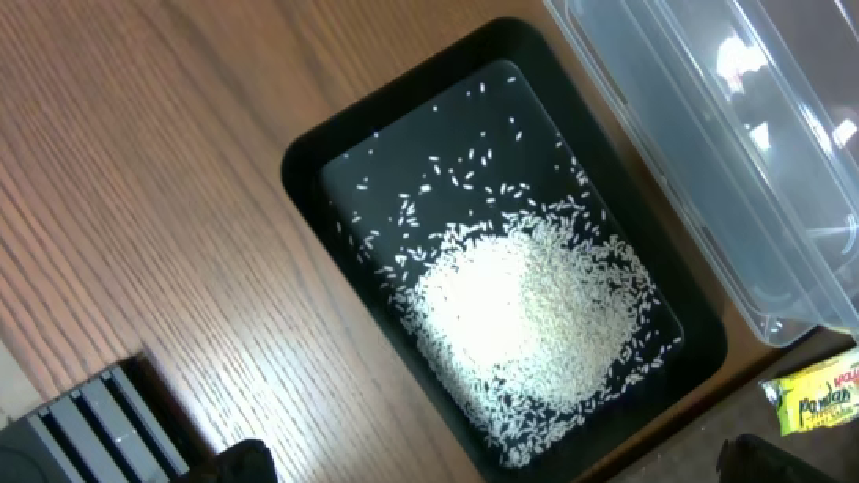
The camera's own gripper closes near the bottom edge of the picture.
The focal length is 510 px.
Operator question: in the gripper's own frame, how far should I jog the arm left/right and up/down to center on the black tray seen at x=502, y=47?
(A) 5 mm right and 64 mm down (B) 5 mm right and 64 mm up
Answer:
B
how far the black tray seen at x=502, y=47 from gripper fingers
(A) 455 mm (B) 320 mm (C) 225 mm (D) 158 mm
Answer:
B
